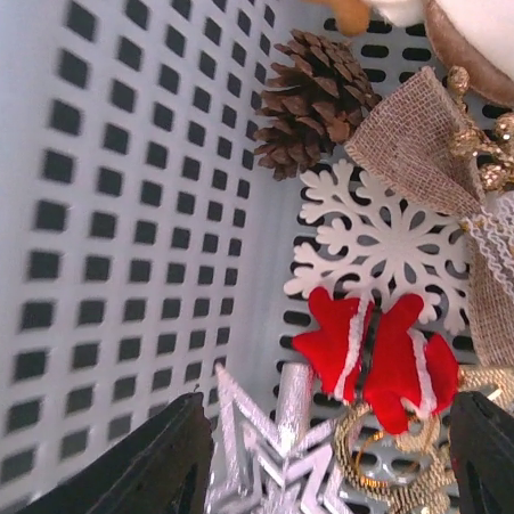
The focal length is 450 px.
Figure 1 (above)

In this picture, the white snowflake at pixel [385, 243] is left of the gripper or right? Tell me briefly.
Right, I think.

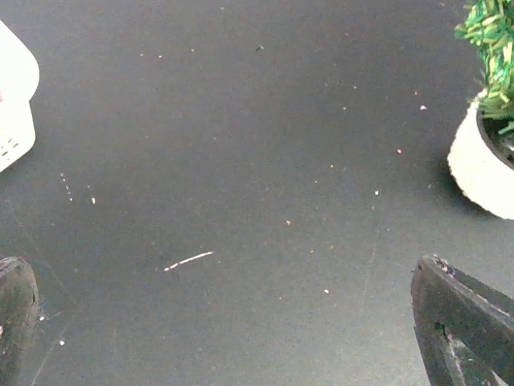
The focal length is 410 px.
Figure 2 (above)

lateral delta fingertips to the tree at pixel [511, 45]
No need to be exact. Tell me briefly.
16 cm to the right.

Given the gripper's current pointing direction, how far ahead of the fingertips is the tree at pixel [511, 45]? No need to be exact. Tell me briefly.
About 16 cm, forward only.

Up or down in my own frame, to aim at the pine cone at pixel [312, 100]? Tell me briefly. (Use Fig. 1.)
Up, in the image.

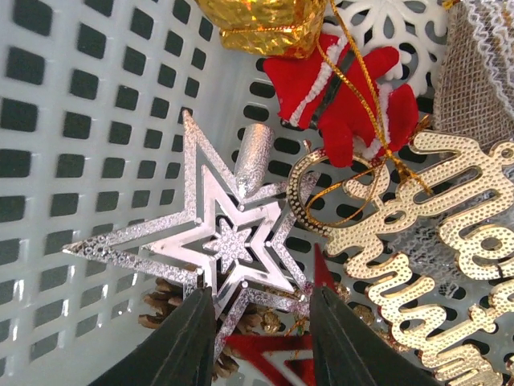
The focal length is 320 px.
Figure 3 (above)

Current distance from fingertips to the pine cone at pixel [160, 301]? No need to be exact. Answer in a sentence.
The pine cone at pixel [160, 301] is 4 cm away.

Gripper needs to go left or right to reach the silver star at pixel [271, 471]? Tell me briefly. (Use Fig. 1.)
Left, no doubt.

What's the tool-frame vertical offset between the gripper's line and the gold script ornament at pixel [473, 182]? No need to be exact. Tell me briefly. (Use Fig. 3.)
Just 3 cm up.

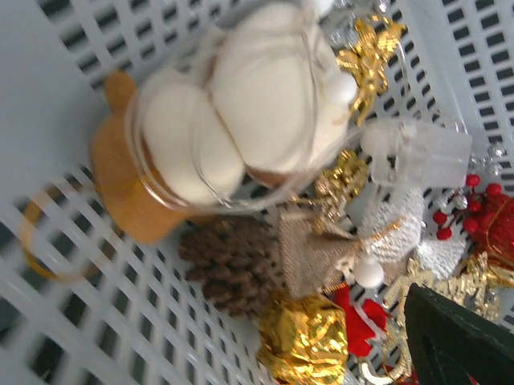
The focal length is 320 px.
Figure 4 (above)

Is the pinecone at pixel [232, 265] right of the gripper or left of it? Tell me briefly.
Left, that's it.

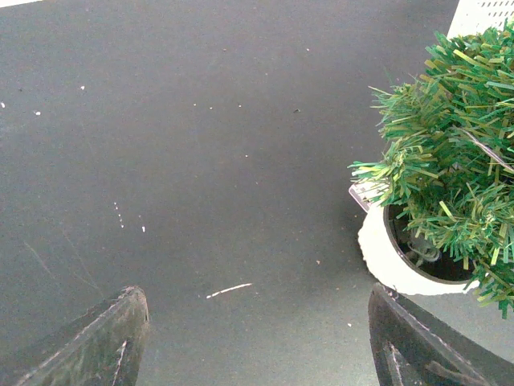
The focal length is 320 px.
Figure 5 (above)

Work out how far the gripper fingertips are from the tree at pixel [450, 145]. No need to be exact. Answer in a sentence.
It measures 16 cm.

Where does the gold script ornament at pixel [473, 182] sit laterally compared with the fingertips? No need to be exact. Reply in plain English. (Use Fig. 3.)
7 cm to the right to line up with the gold script ornament at pixel [473, 182].

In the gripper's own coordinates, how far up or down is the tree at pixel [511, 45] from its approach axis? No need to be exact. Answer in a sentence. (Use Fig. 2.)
Go 2 cm up.

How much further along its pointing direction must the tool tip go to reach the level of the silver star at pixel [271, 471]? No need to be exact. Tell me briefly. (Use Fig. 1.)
Roughly 3 cm ahead of the tips.

